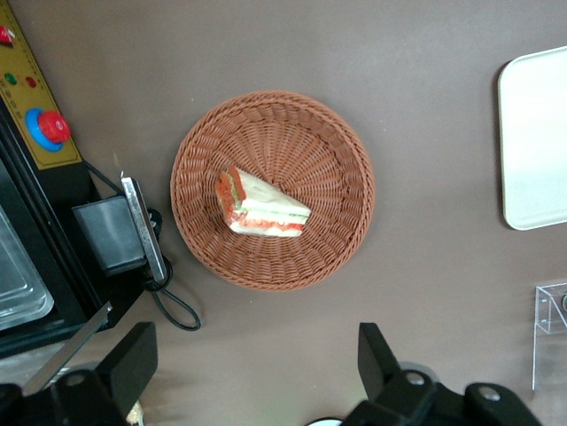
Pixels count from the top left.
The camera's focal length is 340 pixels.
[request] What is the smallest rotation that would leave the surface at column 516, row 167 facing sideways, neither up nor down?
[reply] 89 degrees
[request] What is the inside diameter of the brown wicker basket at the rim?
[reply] 0.275 m
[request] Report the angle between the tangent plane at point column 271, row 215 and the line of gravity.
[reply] 44 degrees
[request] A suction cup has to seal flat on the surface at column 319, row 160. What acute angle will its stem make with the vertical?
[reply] 6 degrees
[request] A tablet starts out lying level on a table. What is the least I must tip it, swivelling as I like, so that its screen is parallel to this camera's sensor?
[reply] 14 degrees
